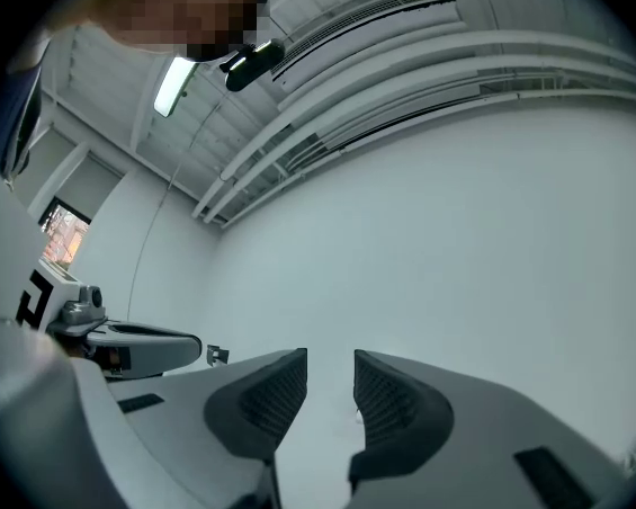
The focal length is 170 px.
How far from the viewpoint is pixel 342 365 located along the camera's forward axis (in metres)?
0.55

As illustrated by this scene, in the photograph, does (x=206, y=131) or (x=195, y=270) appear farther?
(x=195, y=270)

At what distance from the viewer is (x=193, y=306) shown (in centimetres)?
172.0

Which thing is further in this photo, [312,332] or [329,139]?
[329,139]

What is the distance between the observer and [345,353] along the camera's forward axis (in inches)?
22.44

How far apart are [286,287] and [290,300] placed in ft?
0.30

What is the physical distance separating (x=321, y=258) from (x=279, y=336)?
17.78 inches

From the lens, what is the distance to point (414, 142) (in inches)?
34.15

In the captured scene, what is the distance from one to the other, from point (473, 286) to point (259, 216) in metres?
1.74

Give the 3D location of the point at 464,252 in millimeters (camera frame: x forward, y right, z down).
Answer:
(466, 502, -12)

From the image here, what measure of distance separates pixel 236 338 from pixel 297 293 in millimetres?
596

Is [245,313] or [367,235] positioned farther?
[245,313]

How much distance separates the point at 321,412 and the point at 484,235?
0.90 metres

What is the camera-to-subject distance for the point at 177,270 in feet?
5.60

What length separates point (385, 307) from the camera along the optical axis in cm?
56.0

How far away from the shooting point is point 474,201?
0.51 meters

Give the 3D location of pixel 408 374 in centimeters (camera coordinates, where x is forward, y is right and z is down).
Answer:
(6.5, 4.3, 5.9)

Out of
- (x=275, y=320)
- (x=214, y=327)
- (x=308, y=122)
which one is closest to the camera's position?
(x=275, y=320)

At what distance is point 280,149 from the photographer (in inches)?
47.24

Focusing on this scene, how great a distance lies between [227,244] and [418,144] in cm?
208.1

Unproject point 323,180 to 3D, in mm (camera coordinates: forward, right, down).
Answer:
(1248, 37, -563)

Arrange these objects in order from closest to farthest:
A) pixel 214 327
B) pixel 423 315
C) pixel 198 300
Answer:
pixel 423 315 → pixel 214 327 → pixel 198 300

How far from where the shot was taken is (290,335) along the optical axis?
0.76 meters
